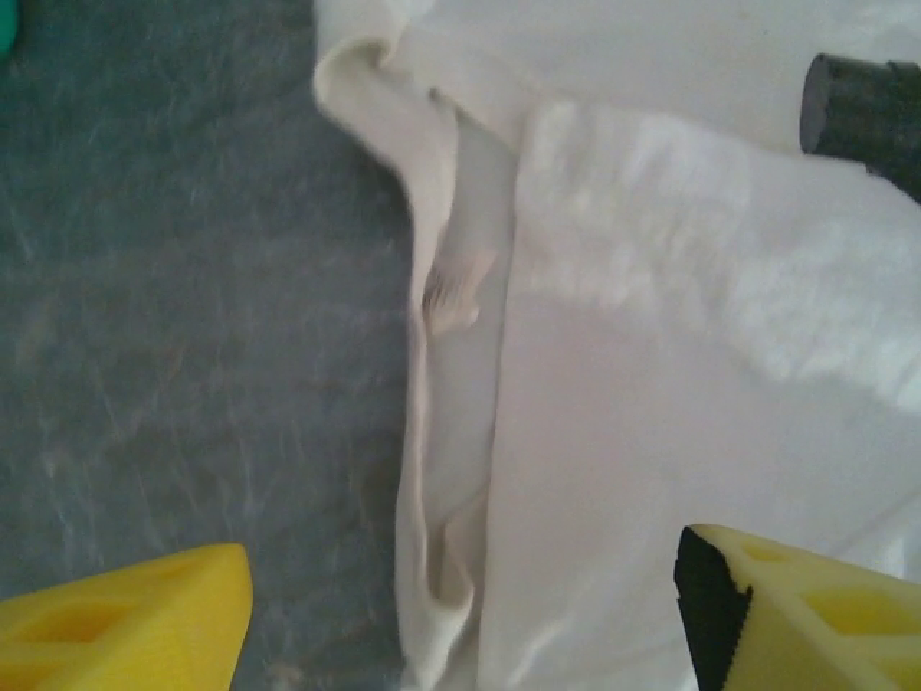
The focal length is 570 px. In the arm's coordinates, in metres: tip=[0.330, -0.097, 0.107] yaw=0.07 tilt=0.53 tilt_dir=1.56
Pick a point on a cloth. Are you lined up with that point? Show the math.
Cloth: at (667, 308)
Going straight down, the gripper lands at: (450, 472)
Gap right in the image ≈ 0.075 m
Gap up in the image ≈ 0.054 m
Image right, in the arm's axes = (cos(yaw), sin(yaw)) = (cos(0.07), sin(0.07)) = (0.998, 0.070)
Image up, in the arm's axes = (-sin(yaw), cos(yaw)) = (-0.070, 0.998)
Move = gap right × image right + gap up × image up = 0.075 × (0.998, 0.070) + 0.054 × (-0.070, 0.998) = (0.071, 0.059) m
New position = tip + move = (0.330, -0.097) + (0.071, 0.059) = (0.401, -0.038) m
Distance to move = √(0.071² + 0.059²) = 0.092 m
Lined up (within 0.02 m)? 0.092 ≥ 0.02, so no
